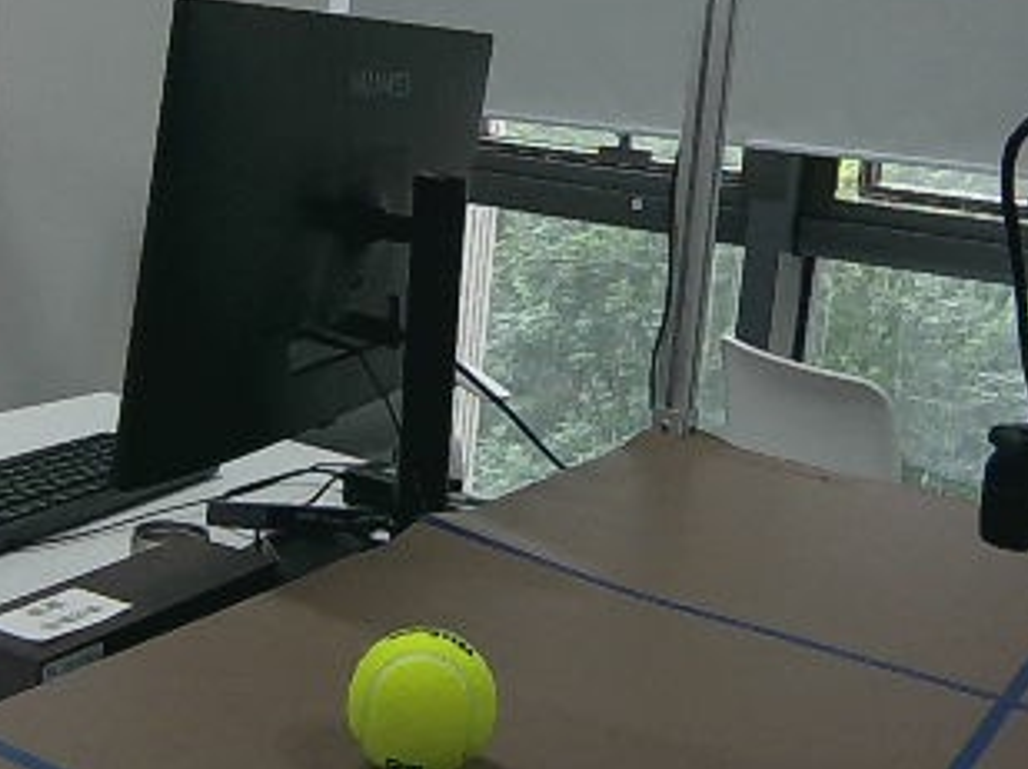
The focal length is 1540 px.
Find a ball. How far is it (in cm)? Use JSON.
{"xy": [420, 684], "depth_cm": 69.3}
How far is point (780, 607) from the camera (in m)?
0.969
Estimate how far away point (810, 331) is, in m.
2.788
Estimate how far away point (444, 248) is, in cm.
116.9
